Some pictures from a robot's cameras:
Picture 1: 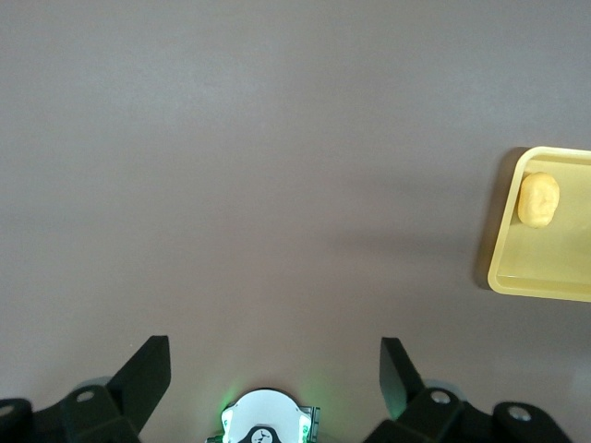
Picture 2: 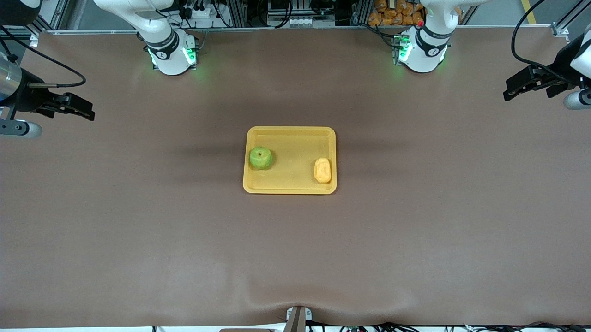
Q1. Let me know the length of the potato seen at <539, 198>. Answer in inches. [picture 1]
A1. 3.6 inches.

